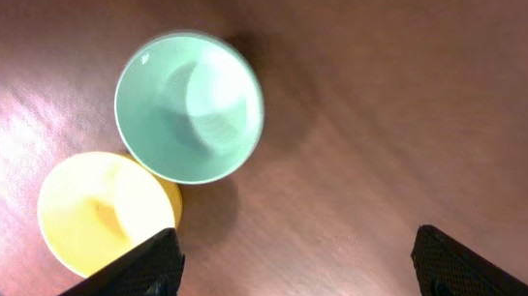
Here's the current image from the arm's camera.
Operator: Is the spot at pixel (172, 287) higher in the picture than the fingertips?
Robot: No.
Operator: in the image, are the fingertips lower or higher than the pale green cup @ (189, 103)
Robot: In the image, the fingertips appear lower than the pale green cup @ (189, 103).
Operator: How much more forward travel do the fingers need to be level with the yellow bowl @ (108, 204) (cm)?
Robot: I'd say 18.5 cm.
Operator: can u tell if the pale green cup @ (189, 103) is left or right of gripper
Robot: I'm going with left.
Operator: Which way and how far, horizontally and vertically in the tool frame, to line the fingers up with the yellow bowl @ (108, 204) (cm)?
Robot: Aligning the claw with the yellow bowl @ (108, 204) in the gripper's own frame takes 19.8 cm to the left and 13.6 cm down.
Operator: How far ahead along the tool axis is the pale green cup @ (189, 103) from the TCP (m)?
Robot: 0.215 m forward.
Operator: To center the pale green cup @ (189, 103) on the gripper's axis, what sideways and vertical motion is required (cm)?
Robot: Move the gripper 10.8 cm to the left and 3.6 cm down.
